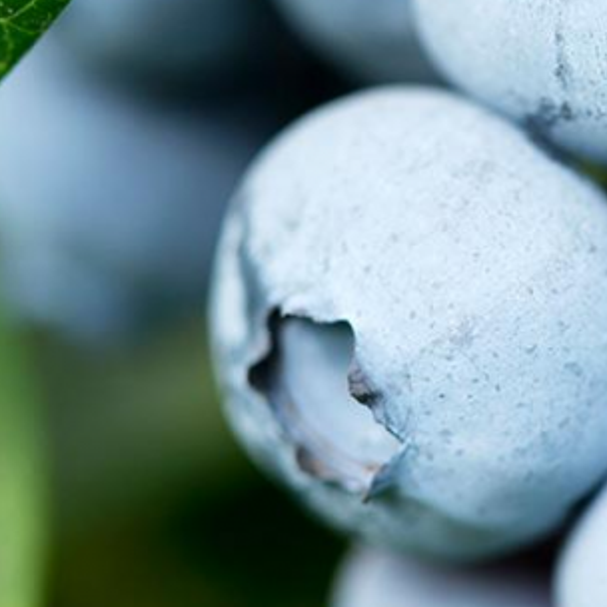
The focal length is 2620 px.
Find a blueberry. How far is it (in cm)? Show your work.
Position in the image: (432, 324)
Edges: (296, 124), (560, 520)
Apparent size = √((560 − 296)² + (520 − 124)²) = 476 px
Actual size ≈ 1.5 cm
Depth = focal length × actual size / apparent size = 2620 × 1.5 / 476 = 8.3 cm
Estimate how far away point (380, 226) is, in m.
0.082
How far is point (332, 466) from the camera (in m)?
0.084
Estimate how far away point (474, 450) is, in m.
0.081
